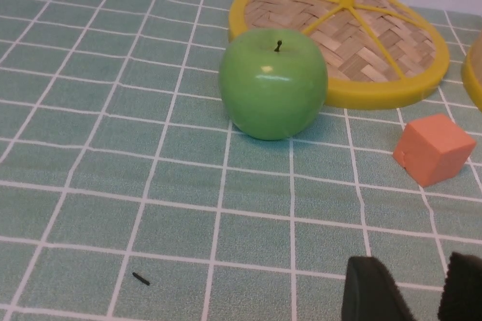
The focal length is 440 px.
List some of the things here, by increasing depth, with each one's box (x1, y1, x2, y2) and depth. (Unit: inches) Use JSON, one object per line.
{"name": "green apple", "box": [219, 28, 328, 140], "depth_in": 11.1}
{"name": "orange cube", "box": [393, 114, 476, 187], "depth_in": 11.7}
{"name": "yellow woven basket lid", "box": [229, 0, 449, 110], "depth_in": 15.3}

